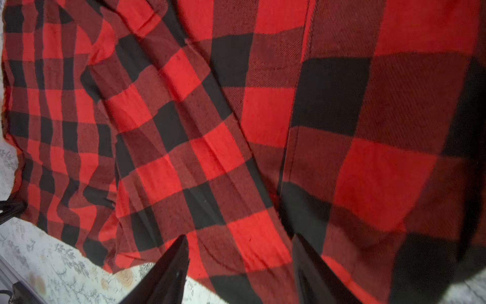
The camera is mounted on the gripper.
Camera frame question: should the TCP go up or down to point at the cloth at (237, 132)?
up
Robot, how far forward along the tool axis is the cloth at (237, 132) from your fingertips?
2.6 in
